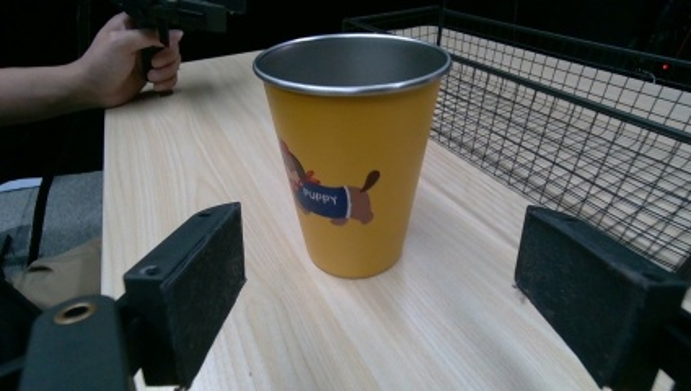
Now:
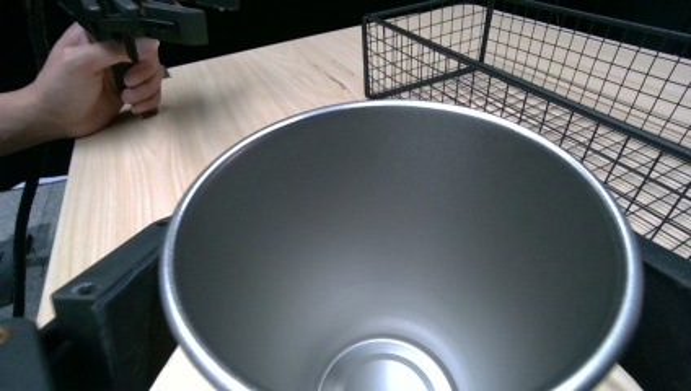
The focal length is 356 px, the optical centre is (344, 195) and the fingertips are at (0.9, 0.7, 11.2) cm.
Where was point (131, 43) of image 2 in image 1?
[164, 30]
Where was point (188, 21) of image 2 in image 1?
[213, 13]
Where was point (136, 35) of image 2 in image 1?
[171, 22]
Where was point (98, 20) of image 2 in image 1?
[147, 8]
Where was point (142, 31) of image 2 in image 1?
[177, 19]
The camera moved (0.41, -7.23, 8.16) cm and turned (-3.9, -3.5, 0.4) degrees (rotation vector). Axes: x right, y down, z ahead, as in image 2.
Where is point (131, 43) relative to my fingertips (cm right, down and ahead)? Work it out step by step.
Same point in image 1: (164, 30)
Lens distortion: small
Corrected for the turn = (164, 30) rotated by (3.9, 3.5, -0.4) degrees = (184, 6)
Disparity in x = 184 - 131 = 53 px
Pixels from centre = 184 - 344 = -160 px
Depth = (focal length * move right - pixels from centre * move ahead) / disparity = (356 * 0.41 - (-160) * 8.16) / 53 = (145.96 - (-1305.6)) / 53 = 1451.56 / 53 = 27.4 cm
Right of the camera ≈ -16.6 cm
Down from the camera ≈ -11.9 cm
From the fingertips = (right, down, depth) - fingertips = (-16.6, -11.9, 27.4) - (0.9, 0.7, 11.2) = (-17.5, -12.6, 16.2) cm
Between the fingers? no
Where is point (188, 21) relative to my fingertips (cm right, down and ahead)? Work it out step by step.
Same point in image 1: (213, 13)
Lens distortion: small
Corrected for the turn = (213, 13) rotated by (3.9, 3.5, -0.4) degrees = (231, -14)
Disparity in x = 231 - 188 = 43 px
Pixels from centre = 231 - 344 = -113 px
Depth = (focal length * move right - pixels from centre * move ahead) / disparity = (356 * 0.41 - (-113) * 8.16) / 43 = (145.96 - (-922.08)) / 43 = 1068.04 / 43 = 24.8 cm
Right of the camera ≈ -11.1 cm
Down from the camera ≈ -12.3 cm
From the fingertips = (right, down, depth) - fingertips = (-11.1, -12.3, 24.8) - (0.9, 0.7, 11.2) = (-12.0, -13.0, 13.6) cm
Between the fingers? no
